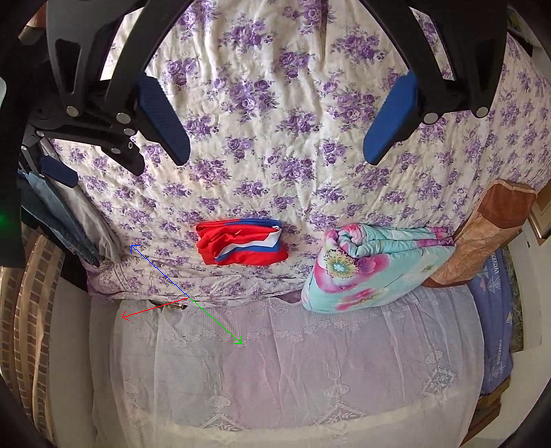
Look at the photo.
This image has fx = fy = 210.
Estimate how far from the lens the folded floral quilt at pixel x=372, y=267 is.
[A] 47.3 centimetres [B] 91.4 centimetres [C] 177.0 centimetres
A
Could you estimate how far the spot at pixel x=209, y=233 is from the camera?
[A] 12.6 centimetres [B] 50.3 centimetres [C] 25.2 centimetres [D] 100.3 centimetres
B
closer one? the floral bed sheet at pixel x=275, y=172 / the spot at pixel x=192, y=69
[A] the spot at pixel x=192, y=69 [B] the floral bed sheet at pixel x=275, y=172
A
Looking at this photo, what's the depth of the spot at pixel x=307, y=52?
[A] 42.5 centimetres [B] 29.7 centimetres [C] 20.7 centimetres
C
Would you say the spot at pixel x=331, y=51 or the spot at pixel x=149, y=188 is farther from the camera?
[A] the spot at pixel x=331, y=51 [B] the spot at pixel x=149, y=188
B
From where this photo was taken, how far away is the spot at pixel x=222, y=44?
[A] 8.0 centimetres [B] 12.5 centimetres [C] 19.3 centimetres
C
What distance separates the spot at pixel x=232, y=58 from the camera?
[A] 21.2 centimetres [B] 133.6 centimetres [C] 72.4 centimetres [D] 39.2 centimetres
A
